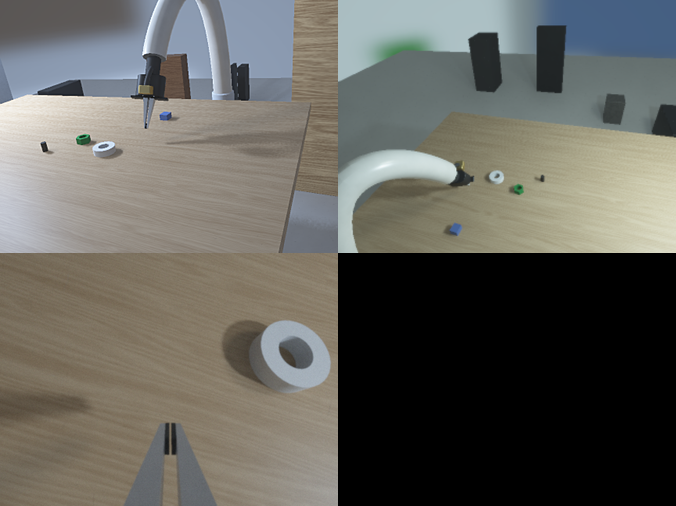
Q: Give the depth of the spot at (267, 395) relative to the camera. Give it in cm.
A: 15.8 cm
Q: Give the depth of the spot at (244, 476) relative to the camera. Give it in cm.
A: 13.5 cm
Q: Give the depth of the spot at (55, 478) relative to the camera. Give it in cm.
A: 11.9 cm
Q: Give the depth of the spot at (25, 441) relative to the camera. Give it in cm.
A: 12.4 cm
Q: Give the depth of the spot at (256, 354) relative to the camera. Give it in cm.
A: 15.7 cm
Q: Give the depth of the spot at (9, 298) relative to the camera. Give it in cm.
A: 15.7 cm
Q: How far is the spot at (335, 284) from where the picture was taken (cm)?
A: 21.6 cm
Q: The spot at (335, 284) from the spot at (25, 441), distance (cm)?
A: 35.6 cm
